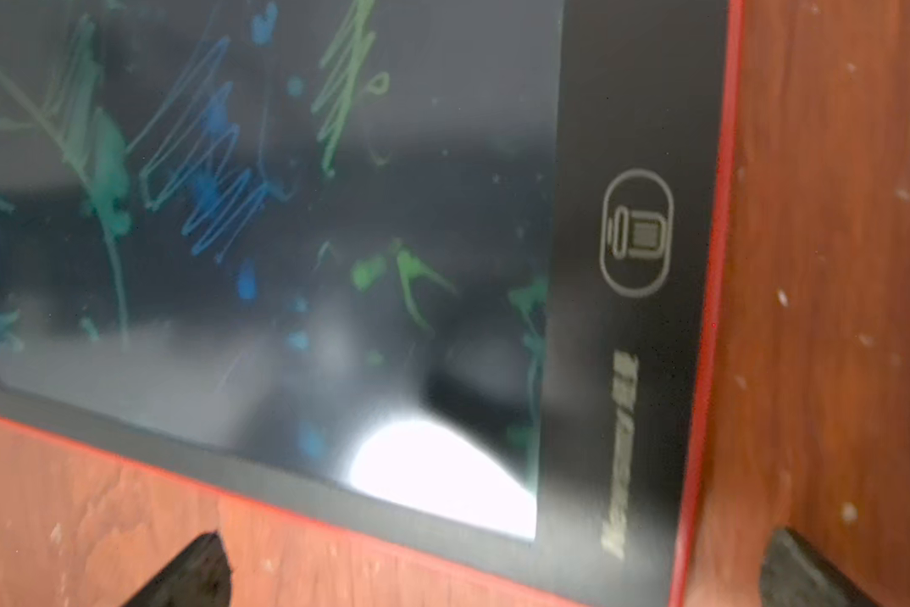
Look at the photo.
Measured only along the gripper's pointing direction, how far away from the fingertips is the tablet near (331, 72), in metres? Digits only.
0.06
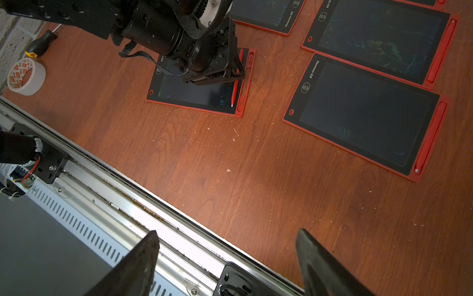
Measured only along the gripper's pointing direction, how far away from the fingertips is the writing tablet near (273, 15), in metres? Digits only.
0.36
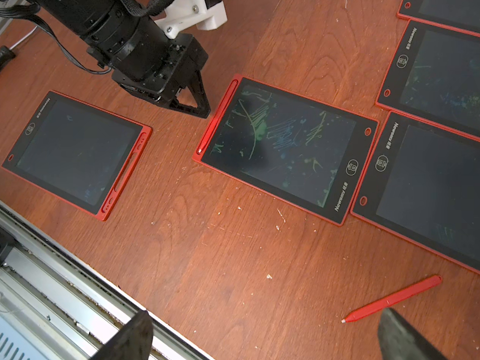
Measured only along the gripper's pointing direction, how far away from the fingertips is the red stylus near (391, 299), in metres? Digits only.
0.13
